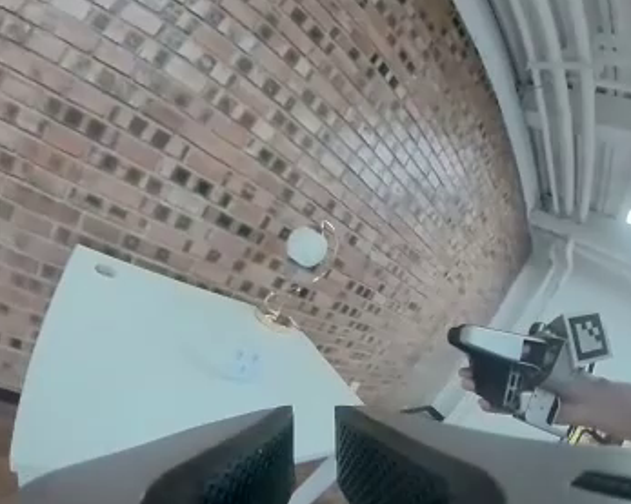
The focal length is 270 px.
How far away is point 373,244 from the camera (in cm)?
128.1

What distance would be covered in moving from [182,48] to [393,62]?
778 millimetres

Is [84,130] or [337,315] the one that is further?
[337,315]

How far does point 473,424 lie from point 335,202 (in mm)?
3059

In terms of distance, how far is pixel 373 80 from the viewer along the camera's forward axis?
94.3 centimetres

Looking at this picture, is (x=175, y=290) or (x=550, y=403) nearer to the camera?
(x=550, y=403)

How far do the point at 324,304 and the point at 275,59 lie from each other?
99.9 centimetres

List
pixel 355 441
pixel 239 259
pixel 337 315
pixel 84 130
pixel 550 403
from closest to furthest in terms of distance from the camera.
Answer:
pixel 355 441 → pixel 550 403 → pixel 84 130 → pixel 239 259 → pixel 337 315

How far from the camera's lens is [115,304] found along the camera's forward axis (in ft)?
1.677

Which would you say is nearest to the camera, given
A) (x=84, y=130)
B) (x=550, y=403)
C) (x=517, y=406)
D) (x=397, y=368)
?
(x=550, y=403)

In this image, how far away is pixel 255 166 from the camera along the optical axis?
0.847 meters

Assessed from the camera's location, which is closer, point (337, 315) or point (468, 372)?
point (468, 372)

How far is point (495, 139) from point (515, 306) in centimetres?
236.0

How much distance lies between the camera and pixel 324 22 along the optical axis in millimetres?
762

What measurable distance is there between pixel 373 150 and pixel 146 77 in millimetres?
832

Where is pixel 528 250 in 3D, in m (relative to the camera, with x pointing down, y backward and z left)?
(-0.048, -2.880, -2.618)

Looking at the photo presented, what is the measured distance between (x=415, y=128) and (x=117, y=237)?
123.0 centimetres

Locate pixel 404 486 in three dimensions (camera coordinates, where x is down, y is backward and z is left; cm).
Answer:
(7.0, -6.4, -2.7)

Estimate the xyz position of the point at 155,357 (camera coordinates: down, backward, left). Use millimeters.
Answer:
(200, -457, 307)

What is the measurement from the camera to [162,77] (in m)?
0.609

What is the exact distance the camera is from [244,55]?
69.3cm

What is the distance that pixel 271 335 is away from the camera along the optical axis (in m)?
0.875

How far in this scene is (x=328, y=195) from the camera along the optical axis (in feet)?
3.406
